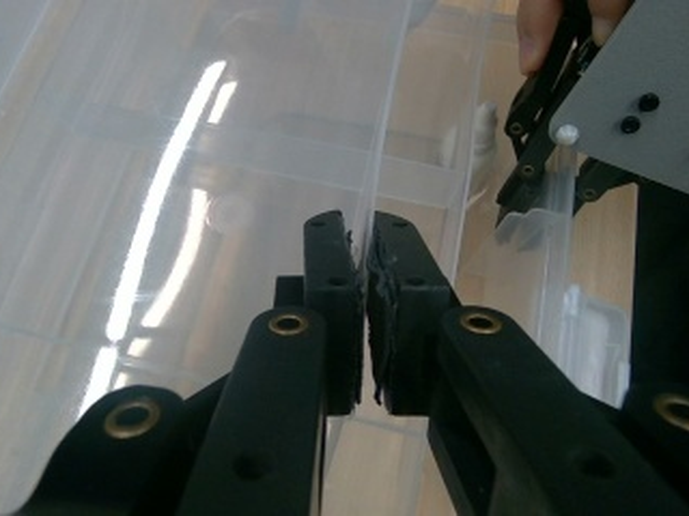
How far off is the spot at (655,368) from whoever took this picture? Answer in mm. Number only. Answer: 325
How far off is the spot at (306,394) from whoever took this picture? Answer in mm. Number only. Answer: 62
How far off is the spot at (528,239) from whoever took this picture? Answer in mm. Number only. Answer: 222
